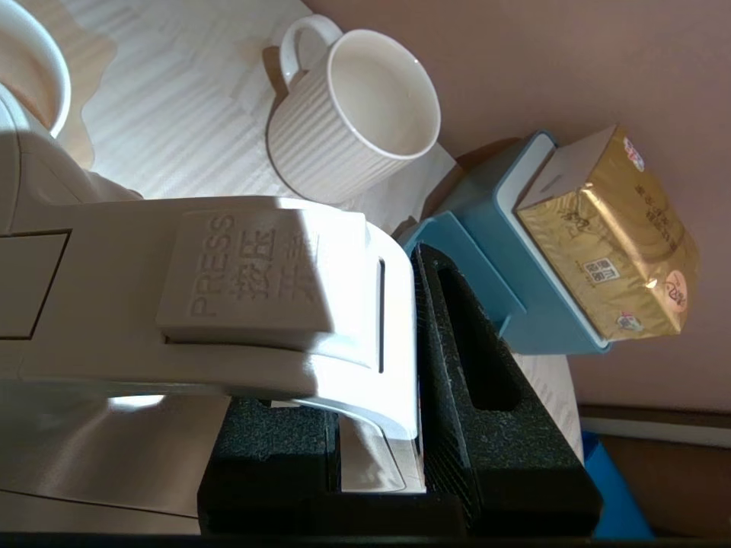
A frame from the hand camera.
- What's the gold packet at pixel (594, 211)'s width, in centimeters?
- 9.1 cm
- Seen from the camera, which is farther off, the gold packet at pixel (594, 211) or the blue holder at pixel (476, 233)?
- the blue holder
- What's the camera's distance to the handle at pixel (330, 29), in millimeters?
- 321 mm
